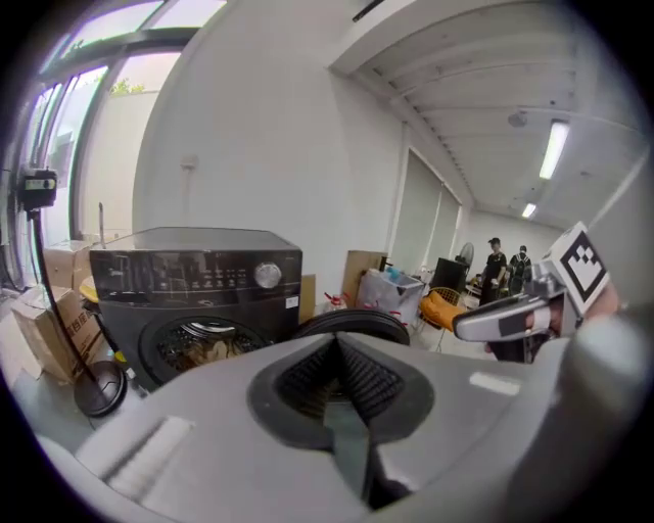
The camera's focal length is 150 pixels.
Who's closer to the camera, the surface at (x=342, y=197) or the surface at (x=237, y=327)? The surface at (x=237, y=327).
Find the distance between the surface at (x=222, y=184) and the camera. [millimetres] About 789 mm.
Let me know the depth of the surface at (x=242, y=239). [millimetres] About 450 mm.
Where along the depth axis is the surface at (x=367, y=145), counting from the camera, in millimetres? About 1264 mm.
